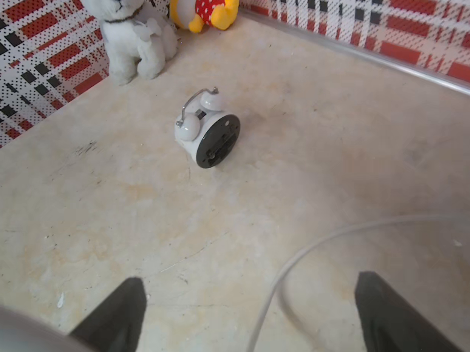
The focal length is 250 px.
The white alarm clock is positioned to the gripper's left.
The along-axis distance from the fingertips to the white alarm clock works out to 23 centimeters.
